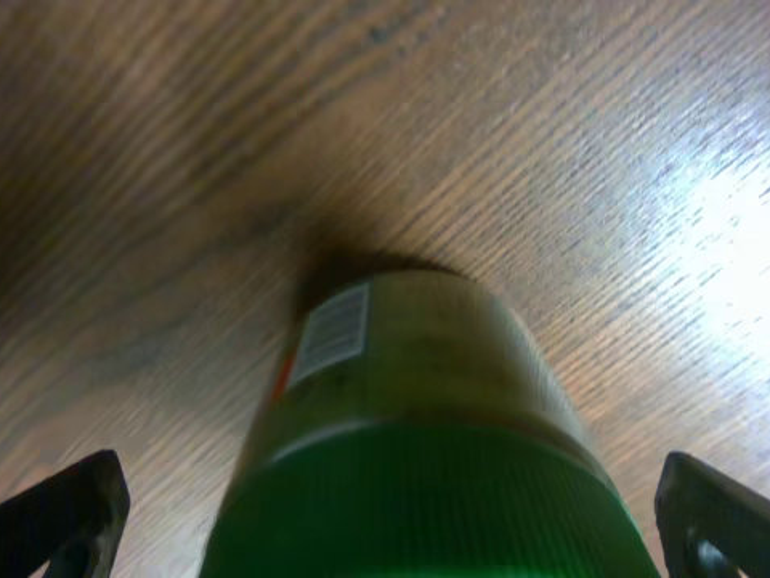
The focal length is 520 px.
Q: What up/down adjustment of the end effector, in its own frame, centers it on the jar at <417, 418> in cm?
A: Up: 2.8 centimeters
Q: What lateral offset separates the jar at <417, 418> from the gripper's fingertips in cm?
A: Right: 0.3 centimeters
